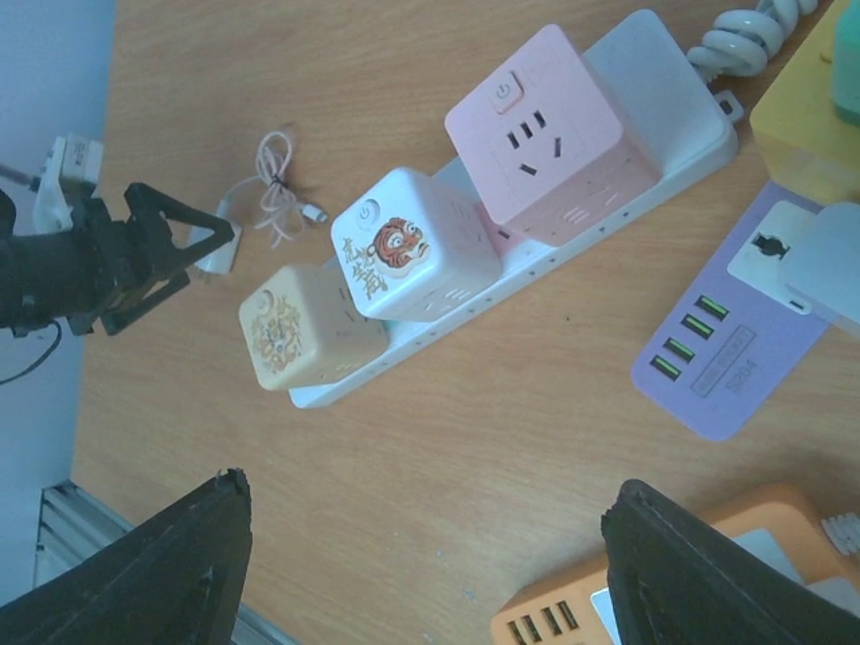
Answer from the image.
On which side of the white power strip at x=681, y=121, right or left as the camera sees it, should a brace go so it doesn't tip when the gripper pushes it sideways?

Right.

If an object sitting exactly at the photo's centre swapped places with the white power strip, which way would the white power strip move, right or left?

Left.

